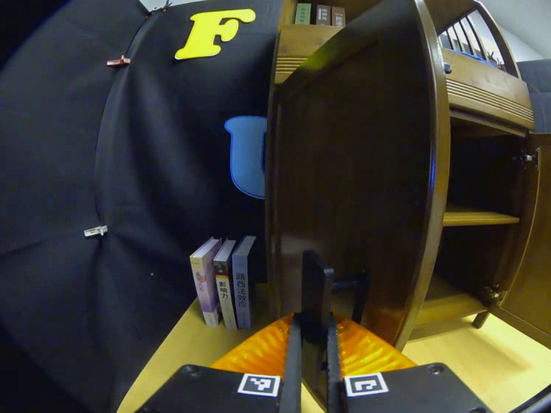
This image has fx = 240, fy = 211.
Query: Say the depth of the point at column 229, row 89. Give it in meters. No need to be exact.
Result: 0.73 meters
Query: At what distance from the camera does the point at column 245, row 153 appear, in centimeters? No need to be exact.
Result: 77 centimeters
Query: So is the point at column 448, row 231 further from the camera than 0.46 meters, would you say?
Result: yes
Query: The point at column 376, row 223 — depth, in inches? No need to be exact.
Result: 5 inches
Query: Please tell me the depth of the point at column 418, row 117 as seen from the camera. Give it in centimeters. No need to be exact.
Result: 8 centimeters
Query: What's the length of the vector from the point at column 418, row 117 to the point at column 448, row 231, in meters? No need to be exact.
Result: 0.77 meters
